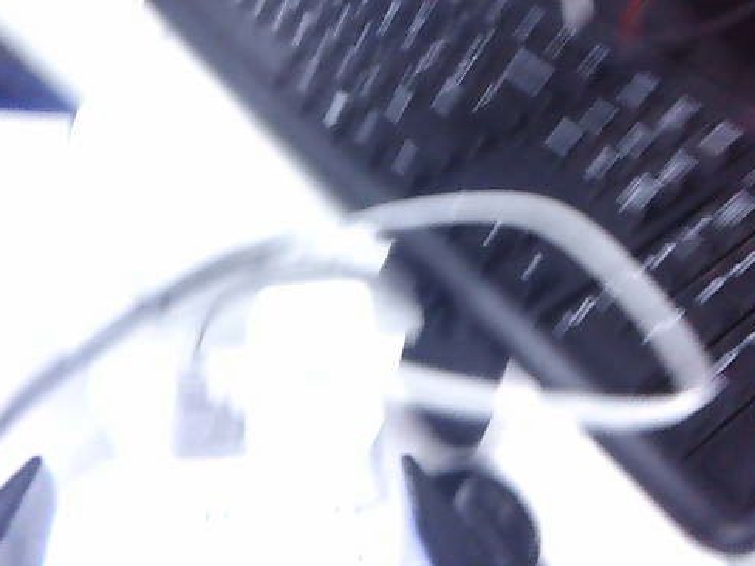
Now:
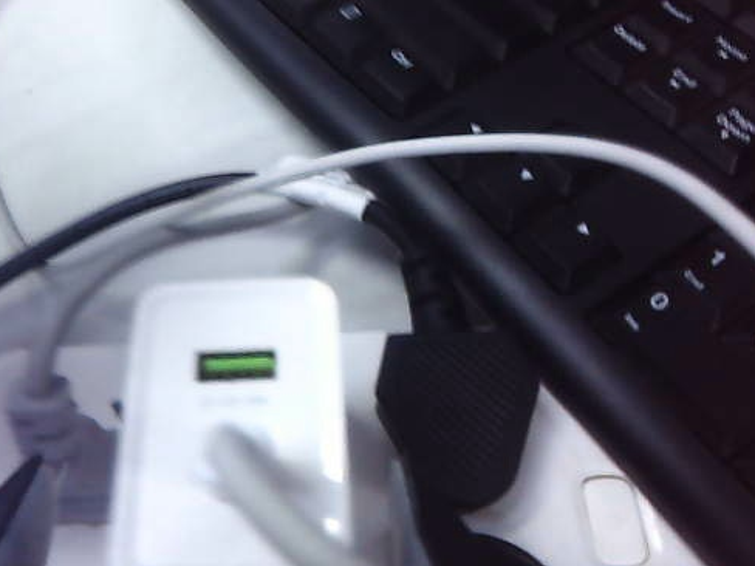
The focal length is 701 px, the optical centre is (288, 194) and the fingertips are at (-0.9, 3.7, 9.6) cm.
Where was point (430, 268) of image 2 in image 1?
[432, 294]
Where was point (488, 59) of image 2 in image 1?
[470, 147]
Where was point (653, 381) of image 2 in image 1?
[585, 360]
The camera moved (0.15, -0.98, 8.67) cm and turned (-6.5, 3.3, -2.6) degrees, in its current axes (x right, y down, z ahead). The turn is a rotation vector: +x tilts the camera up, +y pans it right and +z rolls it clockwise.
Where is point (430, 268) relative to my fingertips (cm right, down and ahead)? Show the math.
In image 1: (432, 294)
Lens distortion: small
Corrected for the turn = (432, 294) rotated by (6.5, -3.3, 2.6) degrees = (386, 219)
Parallax in y = 219 - 268 = -49 px
Pixels from centre = 219 - 194 = 25 px
Depth = (focal length * move down - pixels from centre * move ahead) / parallax = (701 * (-0.98) - 25 * 8.67) / (-49) = (-686.98 - 216.75) / (-49) = -903.73 / (-49) = 18.4 cm
Right of the camera = (x - centre x) * depth / focal length = (430 - 288) * 18.4 / 701 = 3.7 cm
Down from the camera = (y - centre y) * depth / focal length = (268 - 194) * 18.4 / 701 = 1.9 cm
From the fingertips = (right, down, depth) - fingertips = (3.7, 1.9, 18.4) - (-0.9, 3.7, 9.6) = (4.6, -1.8, 8.8) cm
Would the fingertips close on that exact spot? no
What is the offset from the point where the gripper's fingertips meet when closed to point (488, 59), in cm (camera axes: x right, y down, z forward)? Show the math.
In image 1: (470, 147)
Lens distortion: small
Corrected for the turn = (470, 147) rotated by (6.5, -3.3, 2.6) degrees = (433, 75)
Parallax in x = 433 - 488 = -55 px
Pixels from centre = 433 - 288 = 145 px
Depth = (focal length * move right - pixels from centre * move ahead) / parallax = (701 * 0.15 - 145 * 8.67) / (-55) = (105.15 - 1257.15) / (-55) = -1152 / (-55) = 20.9 cm
Right of the camera = (x - centre x) * depth / focal length = (488 - 288) * 20.9 / 701 = 6.0 cm
Down from the camera = (y - centre y) * depth / focal length = (59 - 194) * 20.9 / 701 = -4.0 cm
From the fingertips = (right, down, depth) - fingertips = (6.0, -4.0, 20.9) - (-0.9, 3.7, 9.6) = (6.9, -7.7, 11.3) cm
Would the fingertips close on that exact spot? no
